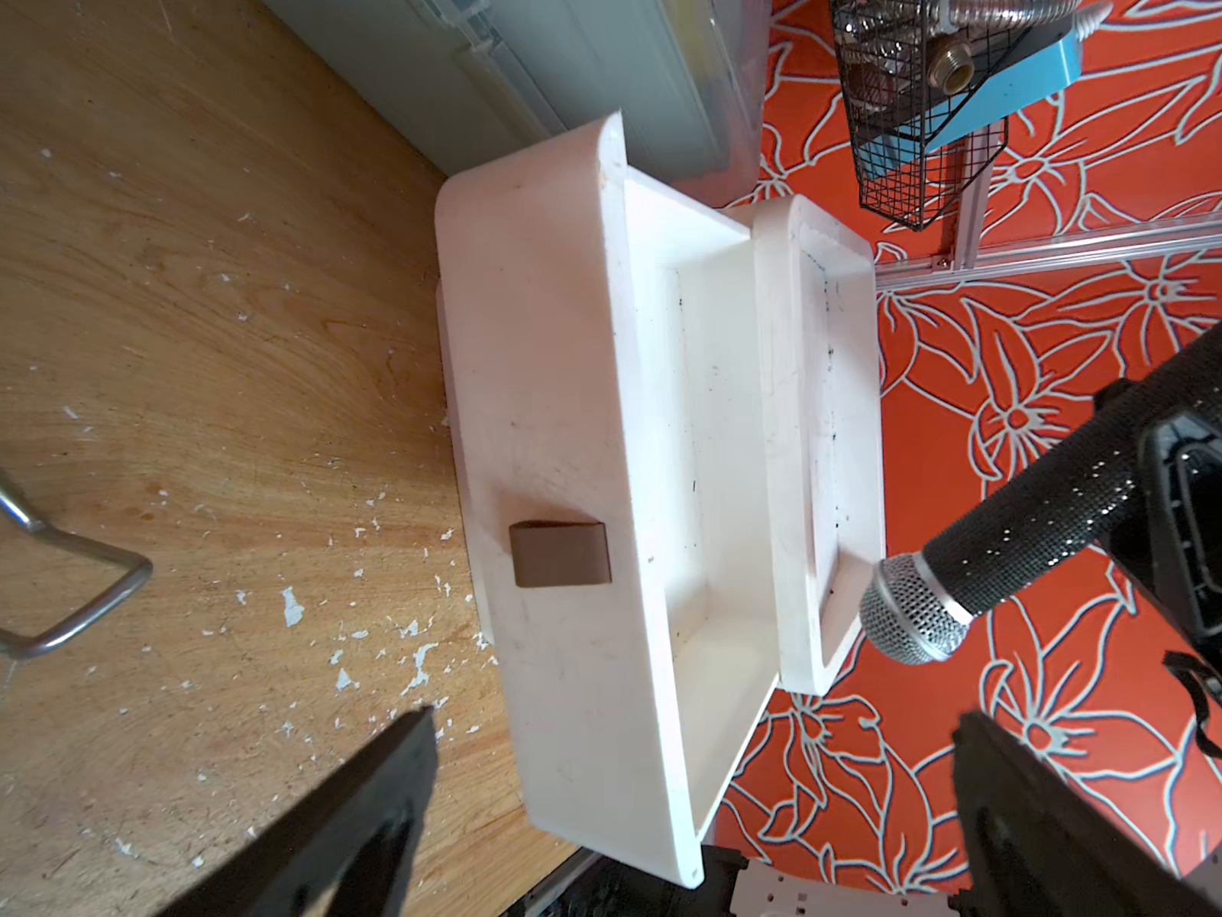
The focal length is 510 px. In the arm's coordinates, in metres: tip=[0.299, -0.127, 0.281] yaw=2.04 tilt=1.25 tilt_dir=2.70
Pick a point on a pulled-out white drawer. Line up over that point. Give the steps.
Pulled-out white drawer: pixel (625, 412)
Where the gripper would land: (55, 630)
Offset right in the picture ≈ 0.048 m
Offset up in the picture ≈ 0.070 m
Picture right, in the arm's axes = (cos(yaw), sin(yaw)) = (cos(2.04), sin(2.04)) = (-0.452, 0.892)
Picture up, in the arm's axes = (-sin(yaw), cos(yaw)) = (-0.892, -0.452)
Move = offset right × picture right + offset up × picture up = 0.048 × (-0.452, 0.892) + 0.070 × (-0.892, -0.452) = (-0.084, 0.011) m
Goal = tip + move = (0.299, -0.127) + (-0.084, 0.011) = (0.215, -0.116) m
Length of the move = √((-0.084)² + 0.011²) = 0.085 m
Already lined up (within 0.02 m)? 0.085 ≥ 0.02, so no
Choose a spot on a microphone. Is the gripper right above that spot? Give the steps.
Microphone: pixel (1032, 539)
Where the gripper would land: (55, 630)
Offset right in the picture ≈ 0.178 m
Offset up in the picture ≈ 0.030 m
Picture right, in the arm's axes = (cos(yaw), sin(yaw)) = (cos(2.04), sin(2.04)) = (-0.452, 0.892)
Picture up, in the arm's axes = (-sin(yaw), cos(yaw)) = (-0.892, -0.452)
Move = offset right × picture right + offset up × picture up = 0.178 × (-0.452, 0.892) + 0.030 × (-0.892, -0.452) = (-0.107, 0.145) m
Goal = tip + move = (0.299, -0.127) + (-0.107, 0.145) = (0.192, 0.018) m
Length of the move = √((-0.107)² + 0.145²) = 0.180 m
Lined up (within 0.02 m)? 0.180 ≥ 0.02, so no
